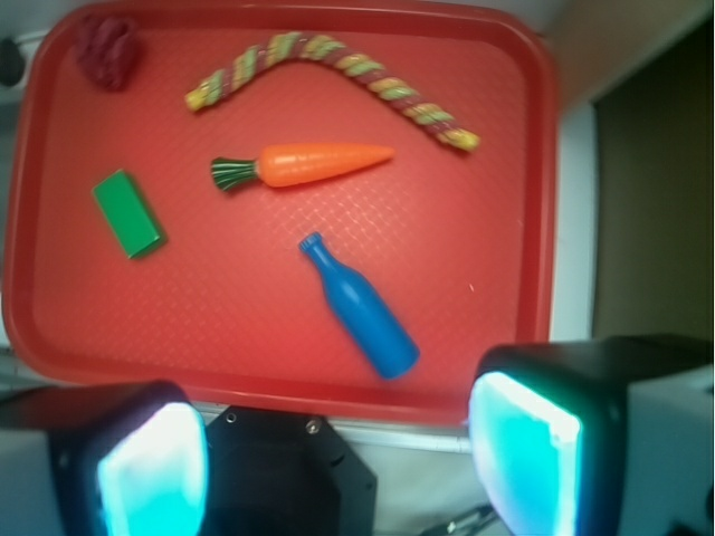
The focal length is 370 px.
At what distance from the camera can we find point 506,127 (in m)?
0.28

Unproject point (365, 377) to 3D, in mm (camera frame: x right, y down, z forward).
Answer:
(19, 78, 273)

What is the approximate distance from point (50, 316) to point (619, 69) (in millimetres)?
437

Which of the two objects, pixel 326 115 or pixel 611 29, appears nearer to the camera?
pixel 611 29

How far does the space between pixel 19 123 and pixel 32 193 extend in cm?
6.0

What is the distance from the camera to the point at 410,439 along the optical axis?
273 millimetres

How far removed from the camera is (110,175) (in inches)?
10.72

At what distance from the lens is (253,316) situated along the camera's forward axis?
275 millimetres

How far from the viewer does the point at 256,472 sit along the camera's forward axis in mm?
245

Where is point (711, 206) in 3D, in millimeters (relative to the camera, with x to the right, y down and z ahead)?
(203, -37, 178)

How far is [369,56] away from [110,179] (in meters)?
0.22

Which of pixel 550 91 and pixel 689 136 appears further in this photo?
pixel 550 91

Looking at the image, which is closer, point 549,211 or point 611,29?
point 611,29

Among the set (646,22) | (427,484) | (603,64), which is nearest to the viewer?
(646,22)

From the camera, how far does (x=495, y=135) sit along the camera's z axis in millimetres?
276

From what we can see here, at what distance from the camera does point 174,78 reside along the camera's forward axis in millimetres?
281

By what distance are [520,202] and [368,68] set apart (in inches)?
5.98

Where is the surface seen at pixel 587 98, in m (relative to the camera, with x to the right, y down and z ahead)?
(0.169, -0.119, 0.237)

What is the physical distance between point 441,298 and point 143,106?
0.28 m

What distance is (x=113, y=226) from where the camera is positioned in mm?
272

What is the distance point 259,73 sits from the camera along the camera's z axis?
27.9 centimetres

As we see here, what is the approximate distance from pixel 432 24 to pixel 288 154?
14.7 cm

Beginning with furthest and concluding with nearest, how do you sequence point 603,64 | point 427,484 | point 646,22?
point 427,484 > point 603,64 > point 646,22
